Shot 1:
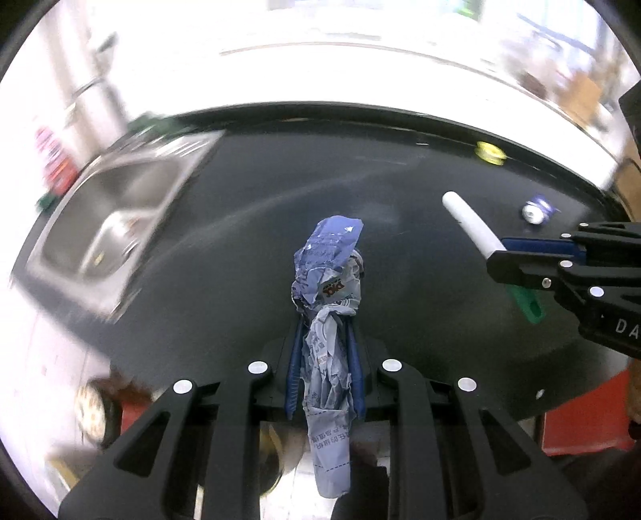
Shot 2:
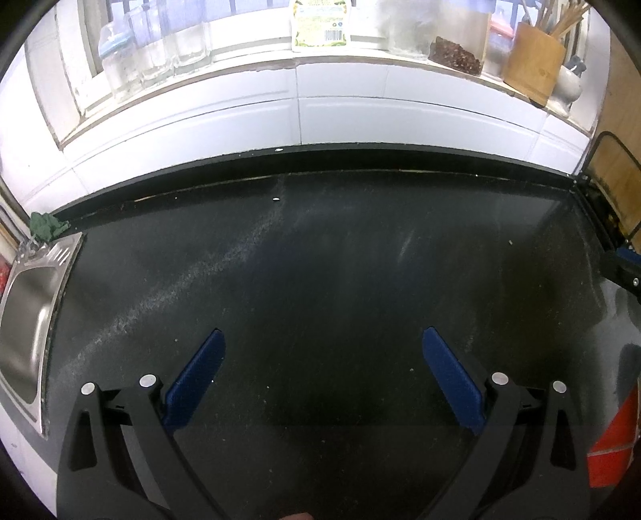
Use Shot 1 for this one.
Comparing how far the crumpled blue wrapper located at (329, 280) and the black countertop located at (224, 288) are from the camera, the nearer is the crumpled blue wrapper.
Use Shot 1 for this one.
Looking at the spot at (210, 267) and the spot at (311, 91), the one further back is the spot at (311, 91).
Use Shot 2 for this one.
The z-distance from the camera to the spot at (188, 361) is eight centimetres.
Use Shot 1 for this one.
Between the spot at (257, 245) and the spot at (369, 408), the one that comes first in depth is the spot at (369, 408).
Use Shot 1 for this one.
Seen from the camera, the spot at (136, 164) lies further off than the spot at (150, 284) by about seventeen centimetres.
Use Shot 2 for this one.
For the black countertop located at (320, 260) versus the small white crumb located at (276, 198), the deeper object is the small white crumb.
